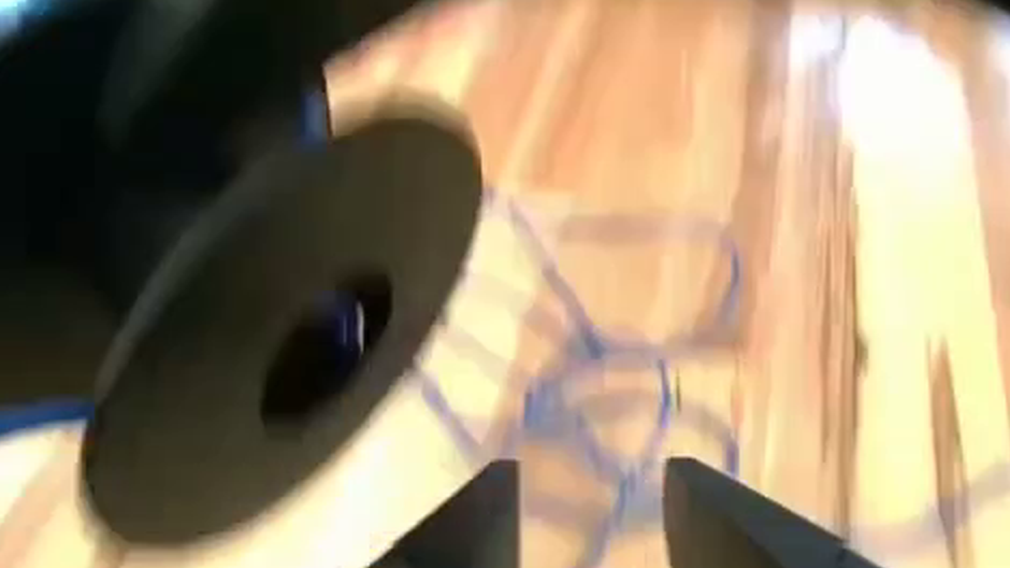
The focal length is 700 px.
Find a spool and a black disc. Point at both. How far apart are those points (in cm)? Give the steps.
Spool: pixel (198, 272), depth ≈ 6.3 cm
Black disc: pixel (284, 315), depth ≈ 7.5 cm
Gap across the image ≈ 0.5 cm
Depth gap = 7.5 - 6.3 = 1.2 cm
Total distance = sqrt(gap across the image^2 + depth gap^2) = sqrt(0.5^2 + 1.2^2) = 1.3 cm
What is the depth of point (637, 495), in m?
0.244
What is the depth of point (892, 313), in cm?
28.0
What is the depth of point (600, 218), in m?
0.323
